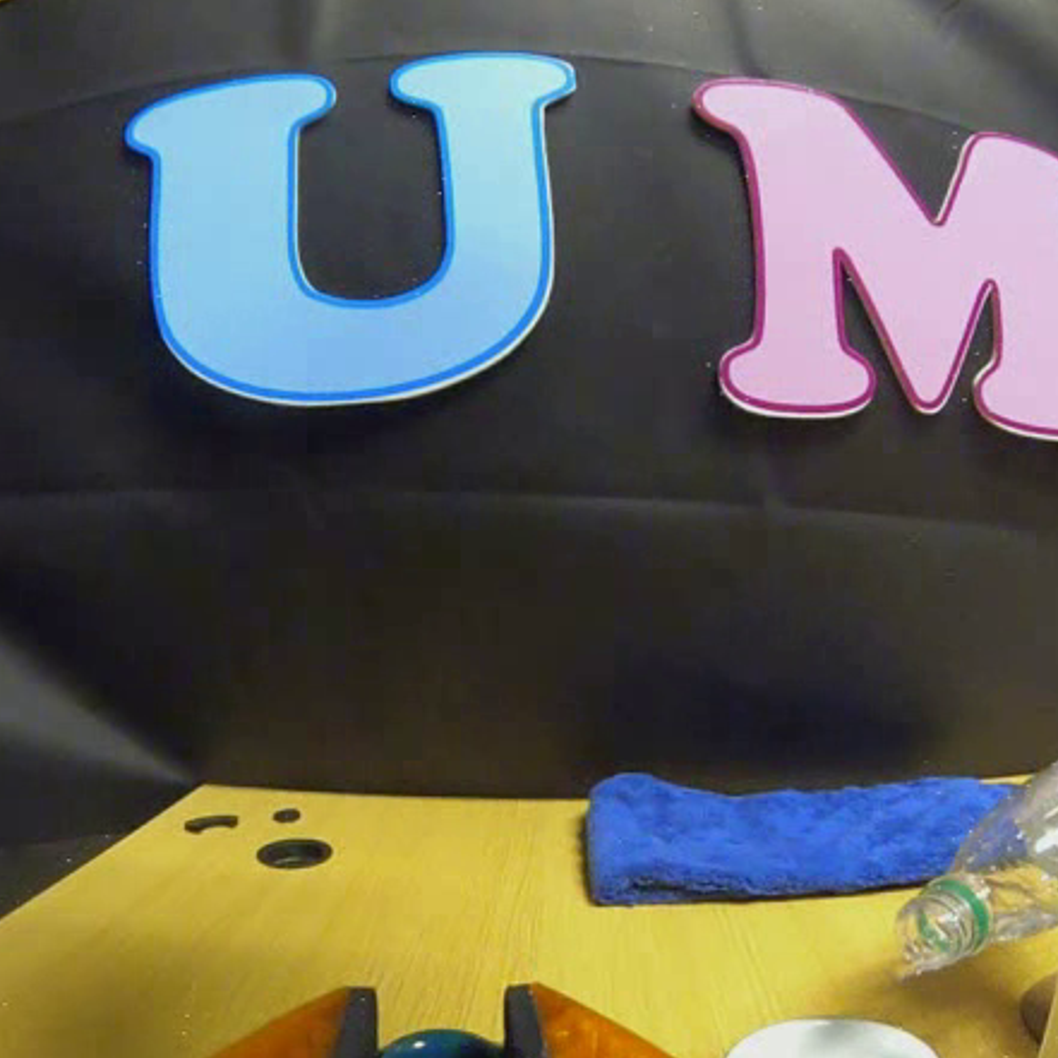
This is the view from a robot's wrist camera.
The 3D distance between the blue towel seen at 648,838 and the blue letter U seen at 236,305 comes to 499 millimeters.
